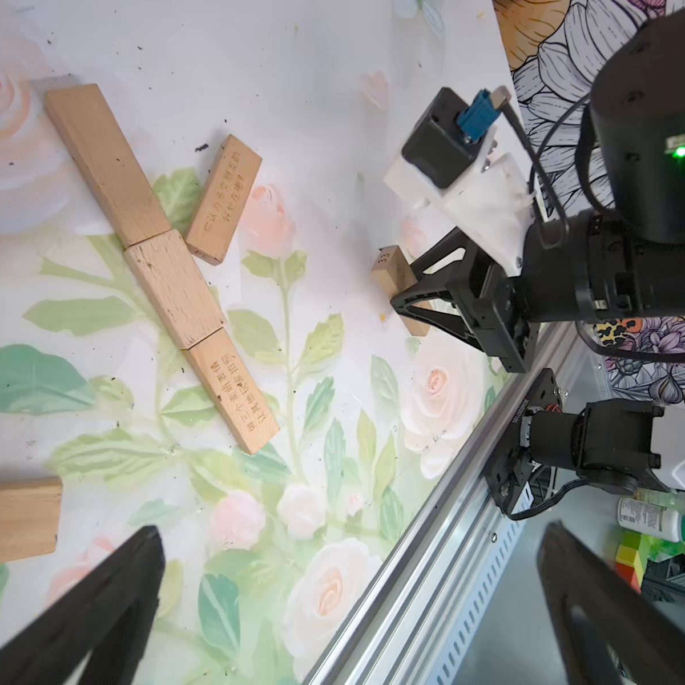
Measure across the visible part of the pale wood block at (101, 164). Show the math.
Physical size ~ 2.7 cm
Endpoints: (82, 175), (130, 148)
Apparent size = sqrt((130 - 82)**2 + (175 - 148)**2) = 55 px
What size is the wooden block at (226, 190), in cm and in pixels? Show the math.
Physical size ~ 7.7 cm
Endpoints: (201, 258), (244, 144)
Apparent size = sqrt((244 - 201)**2 + (258 - 144)**2) = 122 px
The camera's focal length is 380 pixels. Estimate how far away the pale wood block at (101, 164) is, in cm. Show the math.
Depth = focal length * physical size / apparent size = 380 * 2.7 / 55 = 18.7 cm
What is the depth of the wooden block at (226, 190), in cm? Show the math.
Depth = focal length * physical size / apparent size = 380 * 7.7 / 122 = 24.0 cm
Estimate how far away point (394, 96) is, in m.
0.370
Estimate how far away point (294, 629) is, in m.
0.274
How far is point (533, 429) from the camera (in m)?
0.473
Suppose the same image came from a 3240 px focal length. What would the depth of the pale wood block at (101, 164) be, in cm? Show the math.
Depth = focal length * physical size / apparent size = 3240 * 2.7 / 55 = 159.1 cm
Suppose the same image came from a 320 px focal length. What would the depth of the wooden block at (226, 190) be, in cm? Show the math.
Depth = focal length * physical size / apparent size = 320 * 7.7 / 122 = 20.2 cm
